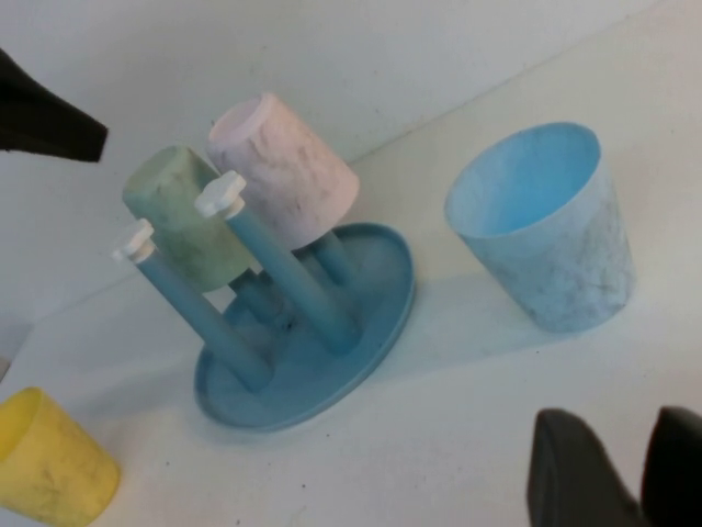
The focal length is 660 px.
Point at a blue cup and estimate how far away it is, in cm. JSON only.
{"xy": [544, 226], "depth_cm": 30.1}
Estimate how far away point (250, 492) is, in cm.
41.1
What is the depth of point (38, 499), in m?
0.445
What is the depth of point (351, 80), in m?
0.606
